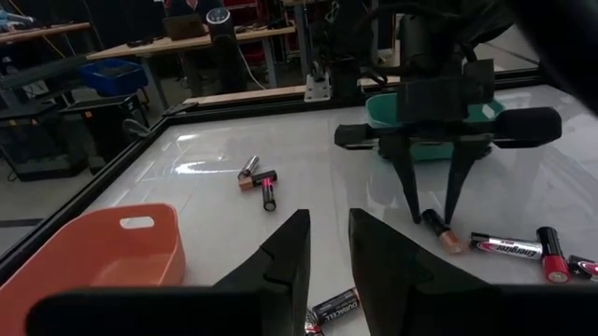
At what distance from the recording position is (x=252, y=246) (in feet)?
0.981

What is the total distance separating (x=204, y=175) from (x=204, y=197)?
55 mm

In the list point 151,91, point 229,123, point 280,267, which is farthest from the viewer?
point 151,91

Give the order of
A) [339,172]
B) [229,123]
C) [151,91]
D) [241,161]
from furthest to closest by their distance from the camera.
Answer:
[151,91], [229,123], [241,161], [339,172]

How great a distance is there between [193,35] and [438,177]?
2845 mm

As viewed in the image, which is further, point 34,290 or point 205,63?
point 205,63

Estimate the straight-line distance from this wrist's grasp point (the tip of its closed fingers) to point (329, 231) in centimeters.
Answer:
20.0

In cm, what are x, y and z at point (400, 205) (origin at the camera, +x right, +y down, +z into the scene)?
(10.6, 3.7, 32.2)

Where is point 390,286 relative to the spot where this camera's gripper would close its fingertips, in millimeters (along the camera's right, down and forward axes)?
(10, 7, -41)

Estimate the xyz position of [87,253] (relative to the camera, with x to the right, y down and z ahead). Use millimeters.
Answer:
(-198, 77, 278)

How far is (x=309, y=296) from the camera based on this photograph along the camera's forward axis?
245 millimetres

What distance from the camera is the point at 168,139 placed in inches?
21.91

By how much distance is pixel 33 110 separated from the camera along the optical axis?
7.430 feet

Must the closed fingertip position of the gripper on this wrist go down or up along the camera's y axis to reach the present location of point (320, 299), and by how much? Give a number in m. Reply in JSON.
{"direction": "down", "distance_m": 0.083}

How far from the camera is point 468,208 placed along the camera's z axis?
30.6 cm

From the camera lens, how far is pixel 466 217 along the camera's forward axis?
29.5 centimetres

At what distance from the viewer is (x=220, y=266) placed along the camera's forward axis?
28.3 centimetres

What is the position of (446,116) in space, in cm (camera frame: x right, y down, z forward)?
(10.7, -4.0, 22.3)

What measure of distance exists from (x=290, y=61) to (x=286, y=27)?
1.115 metres

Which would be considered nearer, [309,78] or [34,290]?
[34,290]

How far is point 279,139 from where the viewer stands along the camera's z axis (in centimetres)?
49.8

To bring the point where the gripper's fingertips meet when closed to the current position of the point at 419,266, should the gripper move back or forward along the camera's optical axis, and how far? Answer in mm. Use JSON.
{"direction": "back", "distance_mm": 45}

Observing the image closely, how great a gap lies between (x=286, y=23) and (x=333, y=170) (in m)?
2.445

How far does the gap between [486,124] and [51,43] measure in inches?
173.72

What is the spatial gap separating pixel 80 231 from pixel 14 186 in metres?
2.921

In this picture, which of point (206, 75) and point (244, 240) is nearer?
point (244, 240)

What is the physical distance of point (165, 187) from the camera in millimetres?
415
